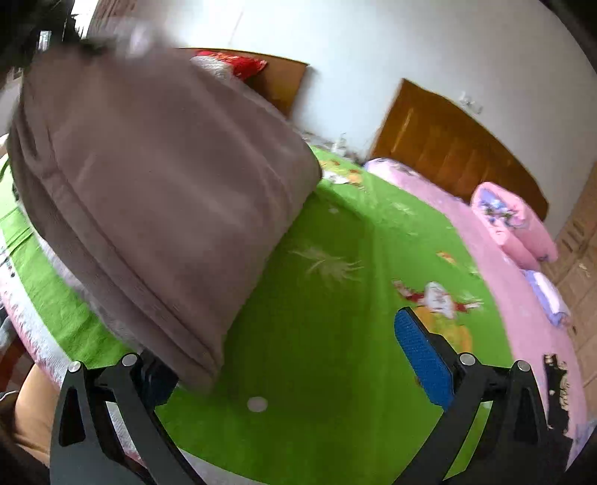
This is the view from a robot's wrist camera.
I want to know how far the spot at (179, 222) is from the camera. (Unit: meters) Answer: 0.092 meters
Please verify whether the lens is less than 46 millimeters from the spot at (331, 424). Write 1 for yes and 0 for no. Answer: 0
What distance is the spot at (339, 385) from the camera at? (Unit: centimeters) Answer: 12.1 centimeters
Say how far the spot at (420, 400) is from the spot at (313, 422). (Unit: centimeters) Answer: 8.5 centimeters
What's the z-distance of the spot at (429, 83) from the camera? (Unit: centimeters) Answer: 108.9 centimeters
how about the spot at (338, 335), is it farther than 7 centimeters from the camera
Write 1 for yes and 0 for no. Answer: 1
